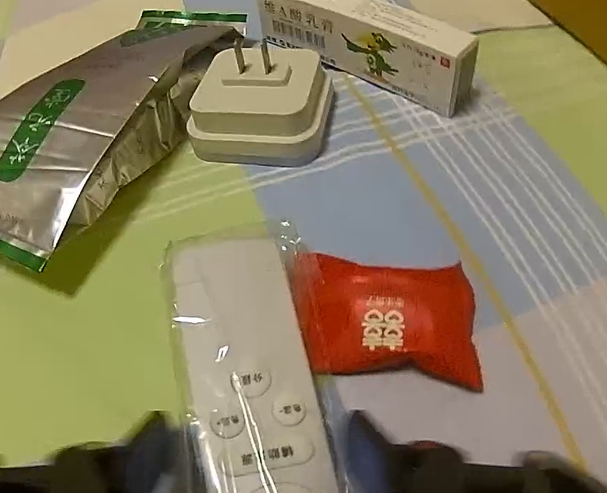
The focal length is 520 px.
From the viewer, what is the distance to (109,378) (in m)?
0.181

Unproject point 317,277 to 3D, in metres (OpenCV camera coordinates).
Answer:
(0.005, 0.011, 0.184)

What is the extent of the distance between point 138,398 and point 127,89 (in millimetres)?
135

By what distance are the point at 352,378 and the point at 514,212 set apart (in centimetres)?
10.4

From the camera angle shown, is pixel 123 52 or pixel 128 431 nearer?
pixel 128 431

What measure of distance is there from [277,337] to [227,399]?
0.024 metres

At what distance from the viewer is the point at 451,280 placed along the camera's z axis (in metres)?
0.181

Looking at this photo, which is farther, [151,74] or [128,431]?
[151,74]

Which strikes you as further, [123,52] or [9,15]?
[9,15]

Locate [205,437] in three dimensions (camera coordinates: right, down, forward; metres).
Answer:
(-0.027, 0.054, 0.138)

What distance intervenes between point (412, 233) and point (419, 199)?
19 millimetres

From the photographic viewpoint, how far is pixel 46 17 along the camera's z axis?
0.356 metres

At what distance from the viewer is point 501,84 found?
0.879ft

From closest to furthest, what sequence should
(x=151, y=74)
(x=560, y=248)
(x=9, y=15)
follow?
1. (x=560, y=248)
2. (x=151, y=74)
3. (x=9, y=15)

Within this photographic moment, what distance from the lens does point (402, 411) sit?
0.168 m

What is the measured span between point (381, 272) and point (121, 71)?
0.503 ft

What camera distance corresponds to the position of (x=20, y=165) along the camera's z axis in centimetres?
20.3

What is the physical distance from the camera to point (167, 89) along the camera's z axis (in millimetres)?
233

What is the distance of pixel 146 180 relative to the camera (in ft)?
0.786

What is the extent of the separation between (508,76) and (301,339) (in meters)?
0.209

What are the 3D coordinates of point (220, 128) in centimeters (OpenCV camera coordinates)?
(-3.7, -5.4, 23.2)

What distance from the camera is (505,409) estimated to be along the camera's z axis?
16.5 cm

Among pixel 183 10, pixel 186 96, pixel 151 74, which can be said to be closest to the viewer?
pixel 151 74
